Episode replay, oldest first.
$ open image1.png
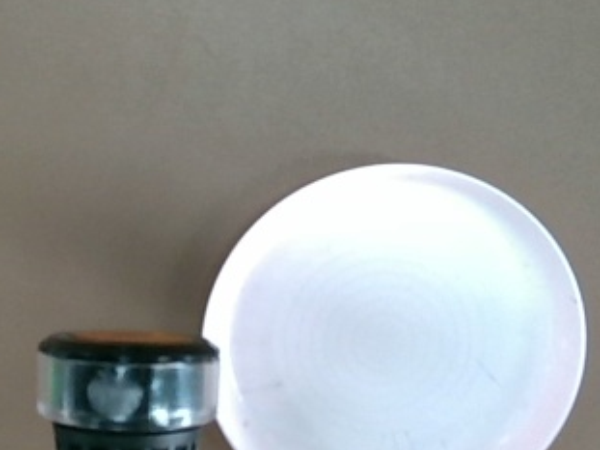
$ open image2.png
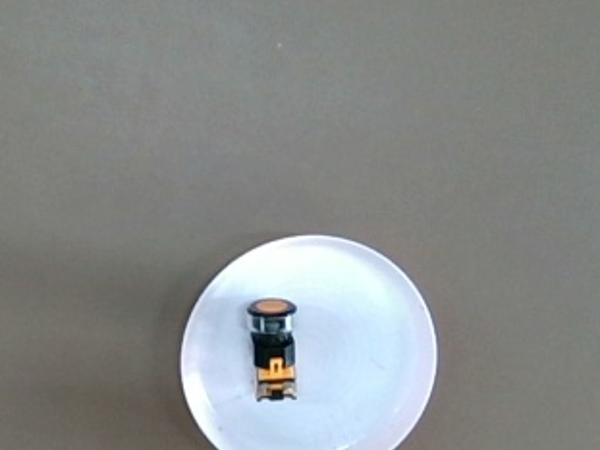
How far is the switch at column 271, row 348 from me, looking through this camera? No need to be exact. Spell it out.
fifty-one centimetres
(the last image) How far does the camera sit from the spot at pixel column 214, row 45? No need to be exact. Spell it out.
fifty-three centimetres
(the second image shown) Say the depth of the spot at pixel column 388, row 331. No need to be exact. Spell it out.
fifty-six centimetres
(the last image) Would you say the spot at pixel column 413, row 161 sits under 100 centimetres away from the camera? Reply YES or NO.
YES
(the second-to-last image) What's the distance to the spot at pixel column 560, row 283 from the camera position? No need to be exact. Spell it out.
thirty-eight centimetres
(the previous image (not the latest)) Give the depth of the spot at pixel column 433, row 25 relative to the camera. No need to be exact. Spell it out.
thirty-seven centimetres
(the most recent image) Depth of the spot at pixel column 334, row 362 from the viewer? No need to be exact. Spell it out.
fifty-six centimetres
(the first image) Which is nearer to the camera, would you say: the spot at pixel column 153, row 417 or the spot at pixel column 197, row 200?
the spot at pixel column 153, row 417
